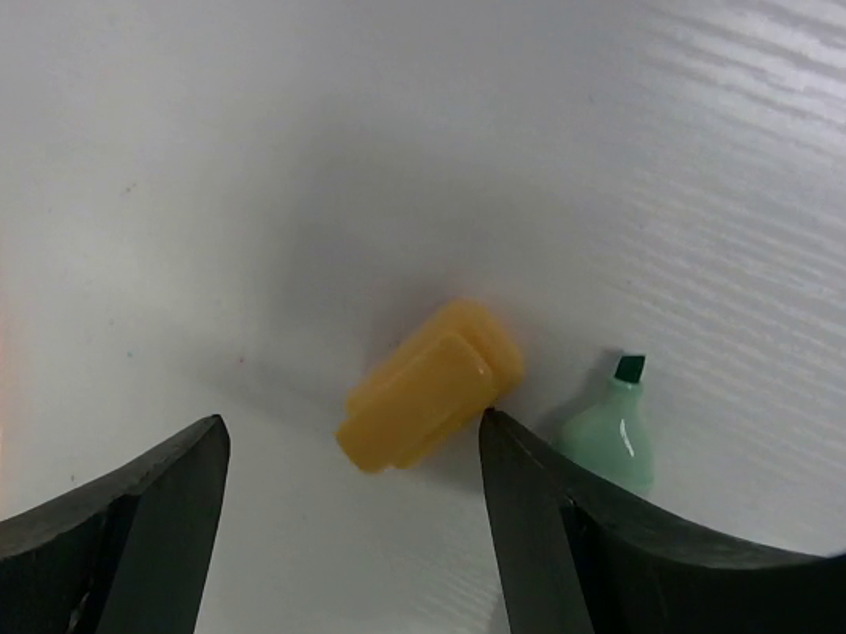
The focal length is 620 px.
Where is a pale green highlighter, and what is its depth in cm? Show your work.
Position in the image: (608, 441)
Endpoints: (562, 430), (642, 423)
Span in the image = sqrt((642 - 562)^2 + (430 - 423)^2) = 80 px
True span ≈ 1.7 cm
Depth = focal length * true span / span in the image = 620 * 1.7 / 80 = 13.2 cm
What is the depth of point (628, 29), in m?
0.121
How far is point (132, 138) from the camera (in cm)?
16.4
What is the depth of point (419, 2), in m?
0.133
